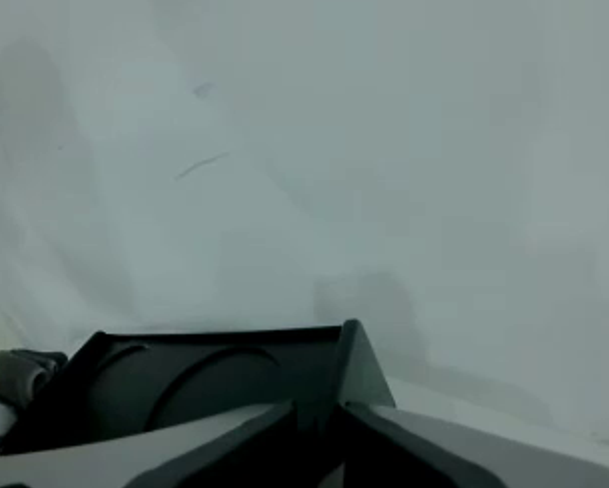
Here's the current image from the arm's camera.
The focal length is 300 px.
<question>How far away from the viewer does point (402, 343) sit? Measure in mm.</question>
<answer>Approximately 254mm</answer>
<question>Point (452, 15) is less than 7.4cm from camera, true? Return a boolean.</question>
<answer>False</answer>
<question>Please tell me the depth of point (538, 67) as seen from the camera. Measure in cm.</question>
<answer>Approximately 14.0cm</answer>
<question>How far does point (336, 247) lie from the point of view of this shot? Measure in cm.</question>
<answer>Approximately 24.7cm</answer>
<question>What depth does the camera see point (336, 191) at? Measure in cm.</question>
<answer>Approximately 22.2cm</answer>
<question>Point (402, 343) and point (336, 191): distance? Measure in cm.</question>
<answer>Approximately 14.7cm</answer>
